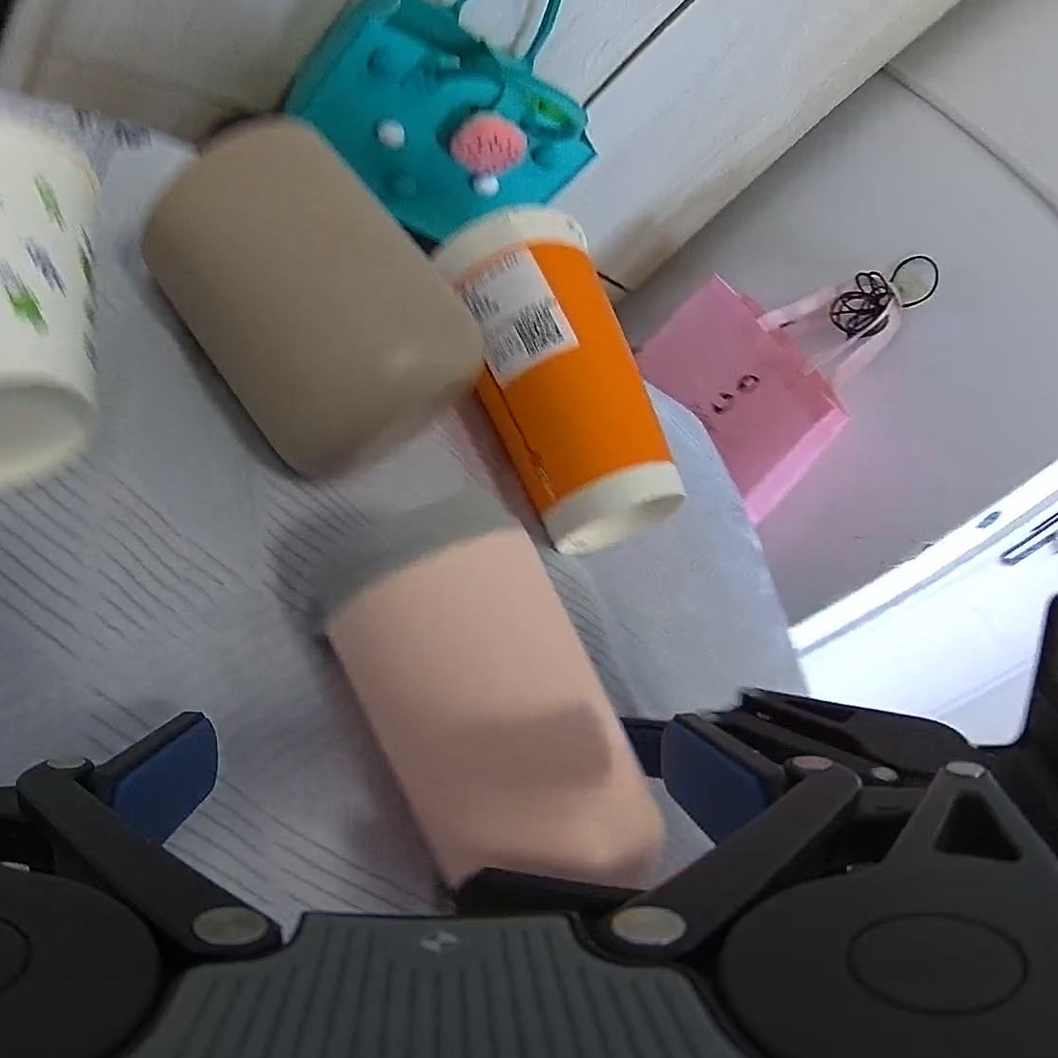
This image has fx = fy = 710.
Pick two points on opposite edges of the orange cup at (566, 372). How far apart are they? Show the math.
True size ~ 6.3 cm
Endpoints: (486, 406), (628, 348)
Size in the image = sqrt((628 - 486)**2 + (406 - 348)**2) = 153 px
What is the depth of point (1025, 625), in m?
0.96
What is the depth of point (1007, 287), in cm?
62.8
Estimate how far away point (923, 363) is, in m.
0.73
